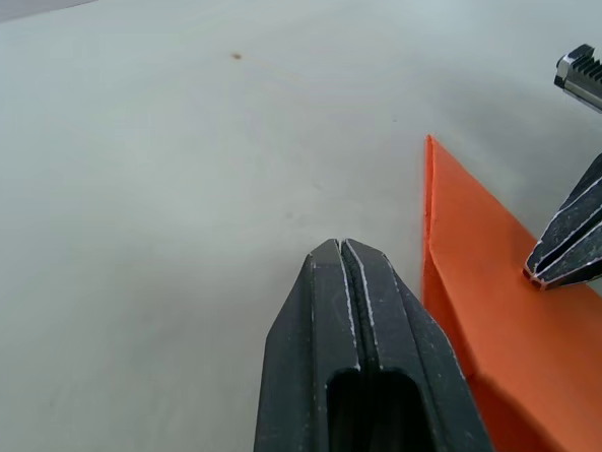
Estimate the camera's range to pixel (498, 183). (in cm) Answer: 13.1
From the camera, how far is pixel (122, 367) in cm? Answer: 8.8
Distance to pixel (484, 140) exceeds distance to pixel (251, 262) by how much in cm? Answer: 3.8
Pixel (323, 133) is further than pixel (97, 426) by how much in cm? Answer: 5.9
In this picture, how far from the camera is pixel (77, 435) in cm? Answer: 8.0
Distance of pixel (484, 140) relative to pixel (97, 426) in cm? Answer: 14.3
